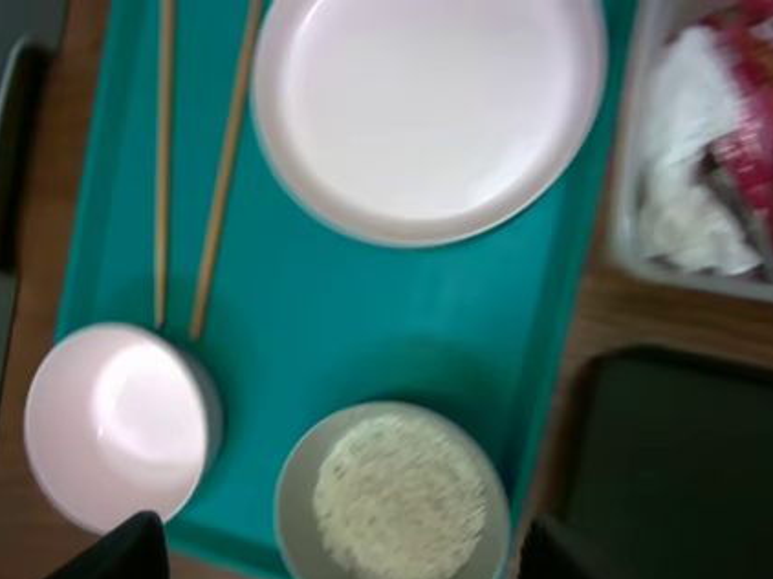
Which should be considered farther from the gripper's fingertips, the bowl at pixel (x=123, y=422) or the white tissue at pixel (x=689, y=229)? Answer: The bowl.
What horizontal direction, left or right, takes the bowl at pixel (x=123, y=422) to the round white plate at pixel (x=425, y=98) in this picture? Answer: Right.
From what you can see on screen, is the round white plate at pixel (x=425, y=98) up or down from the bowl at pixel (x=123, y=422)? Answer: Up.
